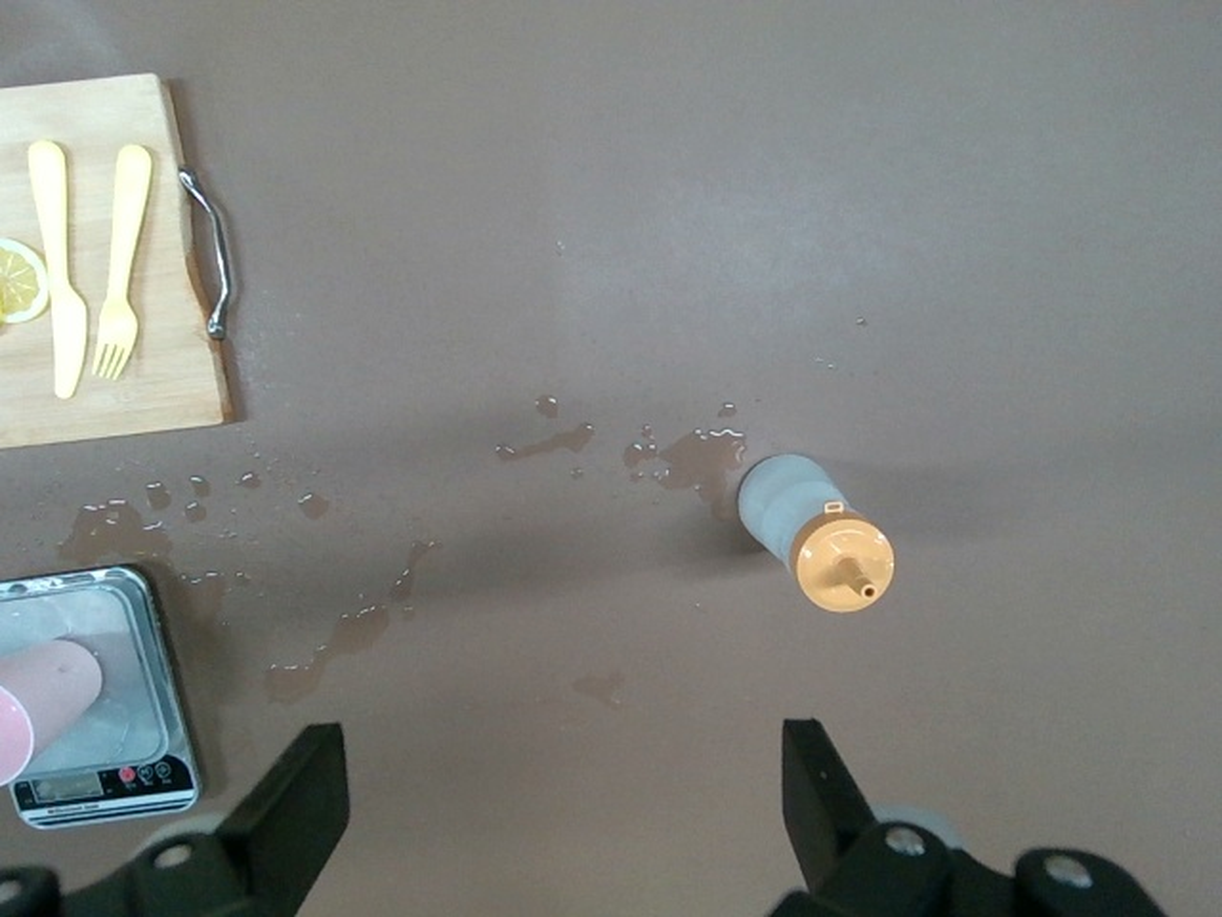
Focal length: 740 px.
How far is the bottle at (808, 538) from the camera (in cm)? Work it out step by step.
Real size ≈ 4.8 cm
Opposite edges: (783, 562), (846, 503)
Apparent size = √((846 − 783)² + (562 − 503)²) = 86 px
Distance from the camera = focal length × real size / apparent size = 740 × 4.8 / 86 = 41.3 cm
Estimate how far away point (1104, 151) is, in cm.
50.7
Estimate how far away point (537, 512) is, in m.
0.558
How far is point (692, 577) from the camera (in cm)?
56.6
